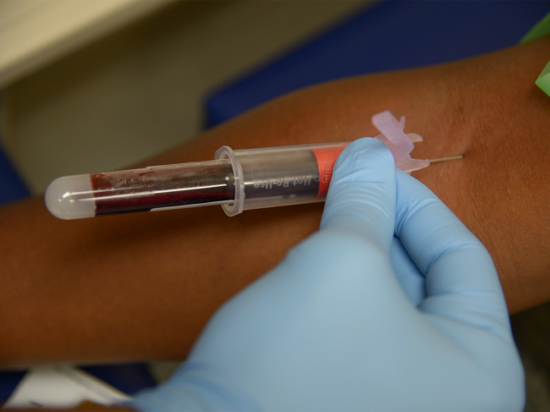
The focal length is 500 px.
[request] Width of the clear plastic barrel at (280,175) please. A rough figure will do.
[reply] 17 millimetres wide.
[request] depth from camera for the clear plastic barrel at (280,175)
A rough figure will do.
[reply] Looks like 146 millimetres.
